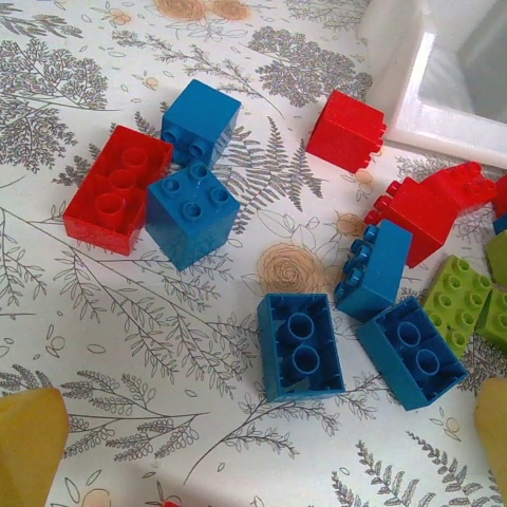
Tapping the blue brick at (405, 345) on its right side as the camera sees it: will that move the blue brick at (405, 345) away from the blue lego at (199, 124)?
no
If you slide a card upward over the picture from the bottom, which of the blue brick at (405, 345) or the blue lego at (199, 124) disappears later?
the blue lego
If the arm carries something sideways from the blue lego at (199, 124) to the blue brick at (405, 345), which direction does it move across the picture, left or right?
right
